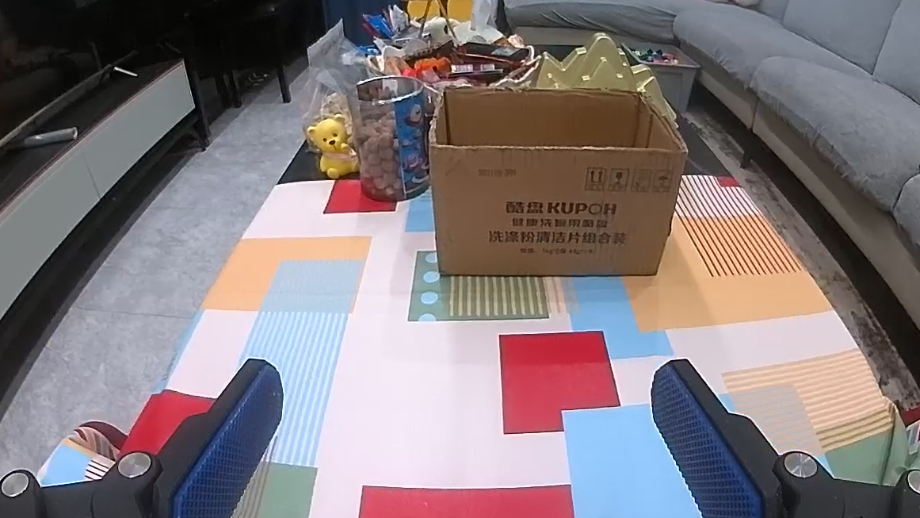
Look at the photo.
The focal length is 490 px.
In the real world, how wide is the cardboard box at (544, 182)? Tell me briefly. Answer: The cardboard box at (544, 182): about 228 mm.
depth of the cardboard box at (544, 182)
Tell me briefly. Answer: 429 mm.
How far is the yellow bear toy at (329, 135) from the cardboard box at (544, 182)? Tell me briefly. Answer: Approximately 357 mm.
